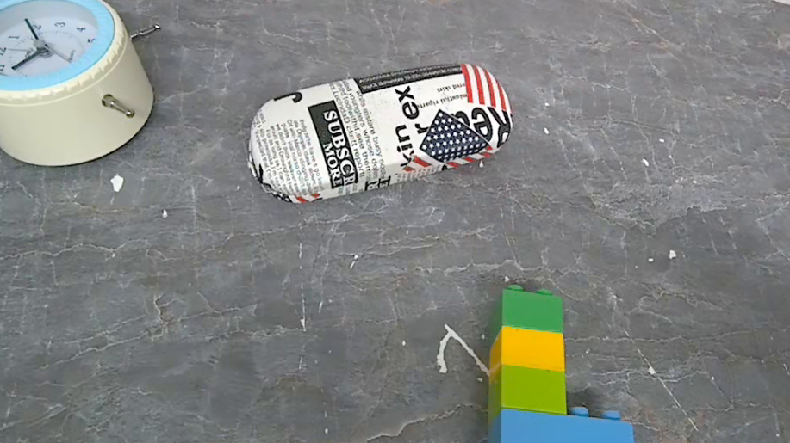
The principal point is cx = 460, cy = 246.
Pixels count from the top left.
Relative to the camera, what is the 3D location of the alarm clock? Give three values in cm along the axes x right, y down, z forward. Answer: (-20.9, -7.2, 28.6)
